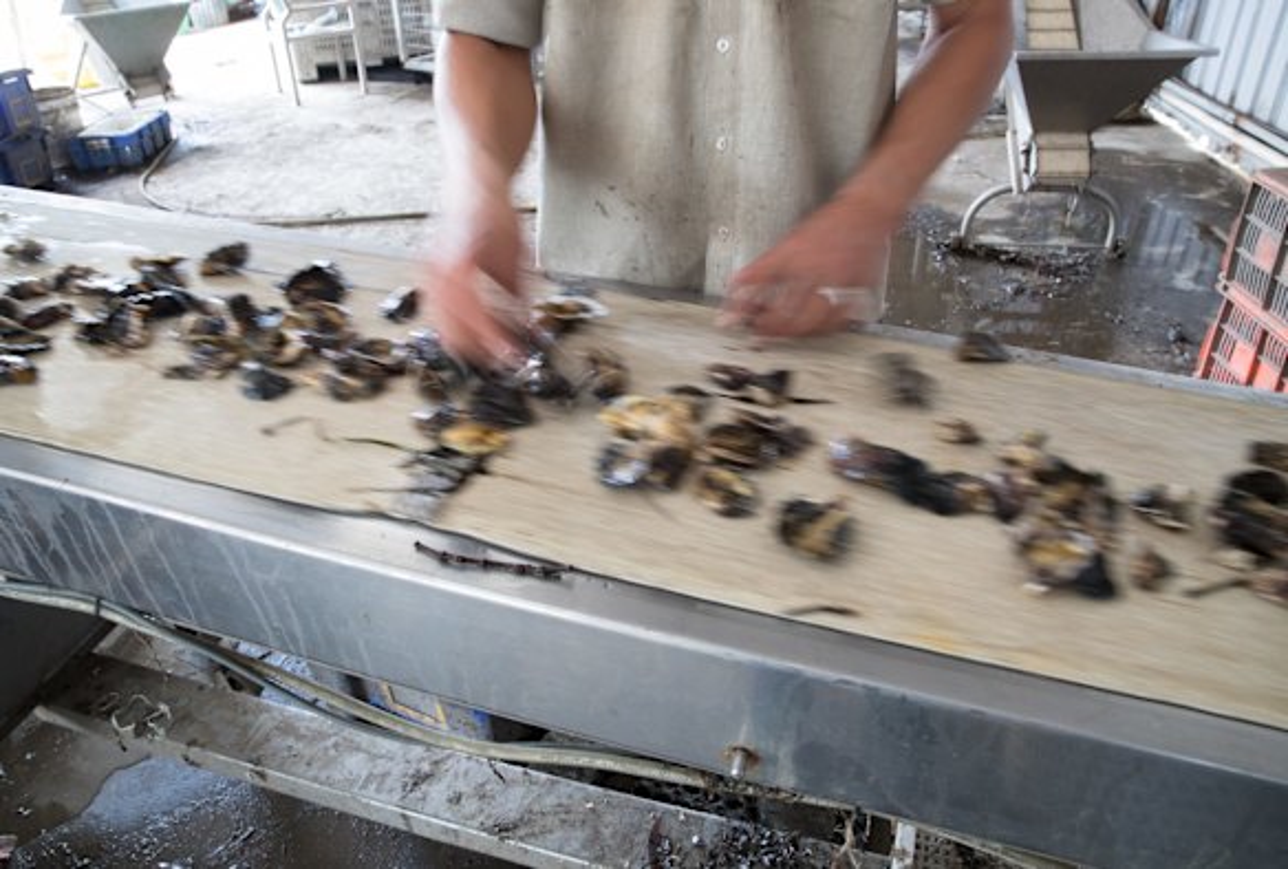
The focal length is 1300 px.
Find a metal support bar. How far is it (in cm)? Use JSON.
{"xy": [1081, 190], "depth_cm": 354.1}
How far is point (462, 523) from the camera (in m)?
1.08
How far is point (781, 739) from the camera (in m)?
1.01
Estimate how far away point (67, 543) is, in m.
1.16
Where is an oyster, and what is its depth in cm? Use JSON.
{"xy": [642, 464], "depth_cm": 113.0}
